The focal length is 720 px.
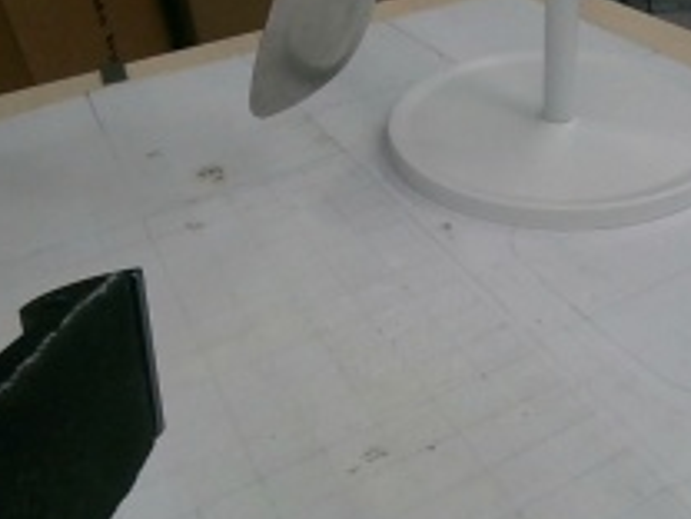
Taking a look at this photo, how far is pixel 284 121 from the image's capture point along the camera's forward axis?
49.2cm

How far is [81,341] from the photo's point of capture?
7.7 cm

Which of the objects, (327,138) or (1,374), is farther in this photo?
(327,138)

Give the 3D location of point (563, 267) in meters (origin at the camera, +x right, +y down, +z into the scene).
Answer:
(0.103, 0.004, 0.331)

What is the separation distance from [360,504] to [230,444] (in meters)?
0.06

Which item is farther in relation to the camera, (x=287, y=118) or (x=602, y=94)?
(x=287, y=118)

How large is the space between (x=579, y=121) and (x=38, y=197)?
1.069ft

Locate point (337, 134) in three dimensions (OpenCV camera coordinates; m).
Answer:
(-0.004, -0.080, 0.468)

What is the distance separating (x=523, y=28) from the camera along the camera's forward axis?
58.6 cm

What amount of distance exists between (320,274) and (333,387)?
0.08 meters

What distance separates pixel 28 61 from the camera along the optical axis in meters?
1.41

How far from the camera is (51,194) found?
0.45 m

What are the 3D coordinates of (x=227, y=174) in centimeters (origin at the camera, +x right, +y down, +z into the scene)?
(-6.9, -5.1, 44.2)

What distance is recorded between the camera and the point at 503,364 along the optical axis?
11.32 inches

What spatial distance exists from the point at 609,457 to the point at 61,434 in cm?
21.7

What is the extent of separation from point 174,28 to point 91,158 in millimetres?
1835

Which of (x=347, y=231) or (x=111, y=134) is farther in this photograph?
(x=111, y=134)

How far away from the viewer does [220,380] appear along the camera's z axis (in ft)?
1.00

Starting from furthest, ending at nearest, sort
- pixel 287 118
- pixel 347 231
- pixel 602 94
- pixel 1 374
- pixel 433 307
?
1. pixel 287 118
2. pixel 602 94
3. pixel 347 231
4. pixel 433 307
5. pixel 1 374

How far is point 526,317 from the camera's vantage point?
1.011 ft

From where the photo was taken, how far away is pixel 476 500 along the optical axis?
0.787 feet

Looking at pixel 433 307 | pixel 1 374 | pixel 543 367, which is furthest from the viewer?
pixel 433 307

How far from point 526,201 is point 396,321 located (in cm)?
10.0
